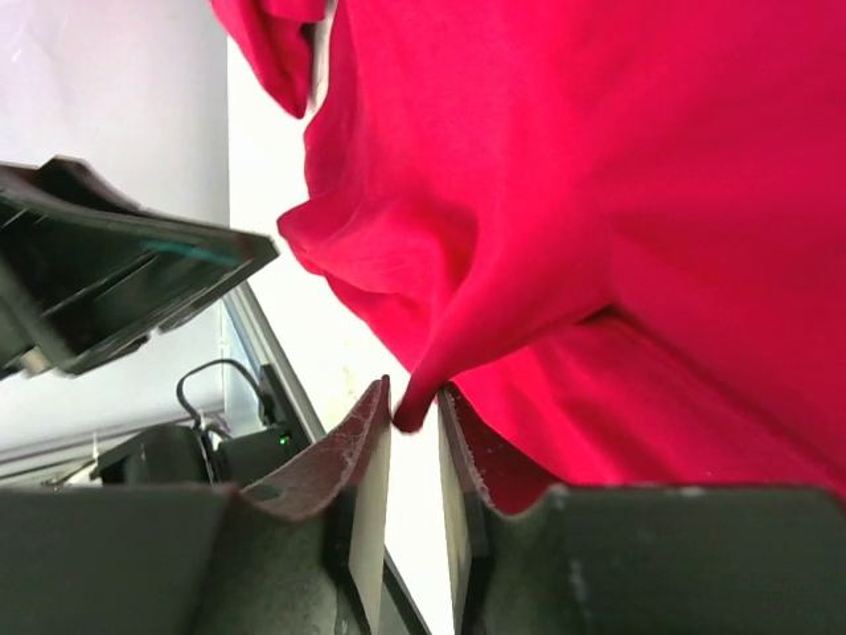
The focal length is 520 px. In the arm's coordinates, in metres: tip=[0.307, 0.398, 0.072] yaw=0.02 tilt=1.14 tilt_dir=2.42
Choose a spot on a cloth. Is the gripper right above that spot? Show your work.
Cloth: pixel (576, 205)
Going straight down, the gripper lands at: (539, 363)
Offset right in the image ≈ 0.024 m
Offset up in the image ≈ 0.052 m
Image right, in the arm's axes = (cos(yaw), sin(yaw)) = (cos(0.02), sin(0.02)) = (1.000, 0.020)
Image up, in the arm's axes = (-sin(yaw), cos(yaw)) = (-0.020, 1.000)
Move = offset right × image right + offset up × image up = 0.024 × (1.000, 0.020) + 0.052 × (-0.020, 1.000) = (0.023, 0.052) m
New position = tip + move = (0.307, 0.398) + (0.023, 0.052) = (0.330, 0.450) m
Length of the move = √(0.023² + 0.052²) = 0.057 m
Lined up (within 0.02 m)? 0.057 ≥ 0.02, so no
